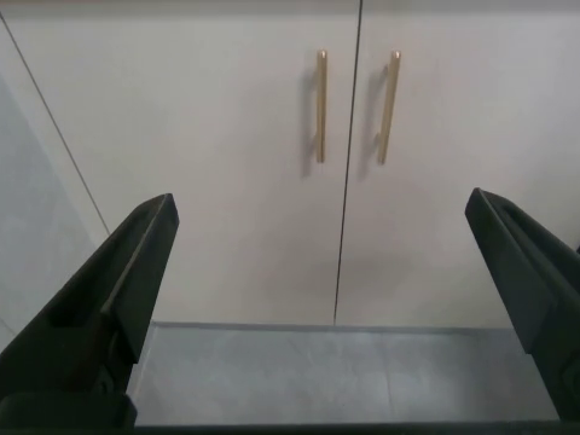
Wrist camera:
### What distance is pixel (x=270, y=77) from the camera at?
Approximately 42.2 cm.

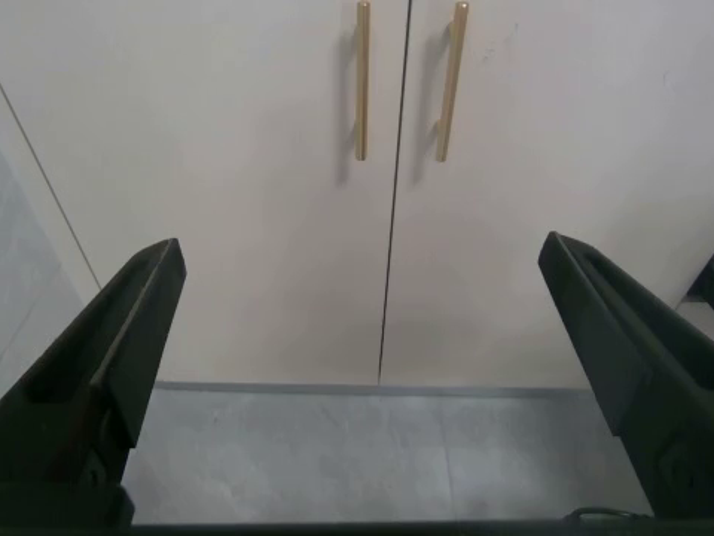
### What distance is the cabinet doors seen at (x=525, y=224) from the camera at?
Approximately 53.1 cm.

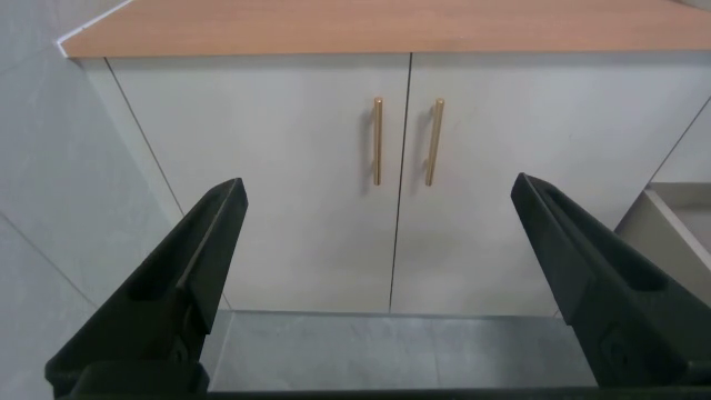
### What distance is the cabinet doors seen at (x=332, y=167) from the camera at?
Approximately 51.7 cm.

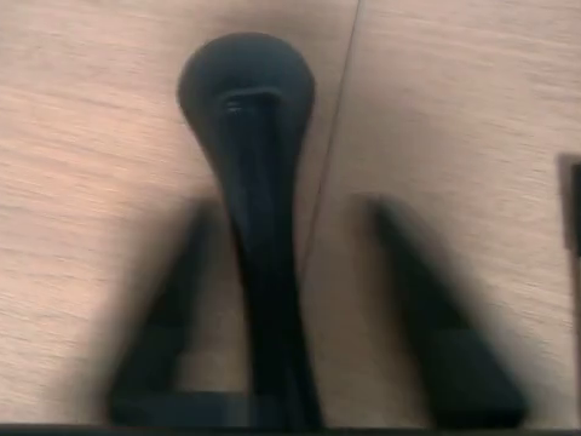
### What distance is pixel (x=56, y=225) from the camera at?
Approximately 13.3 cm.

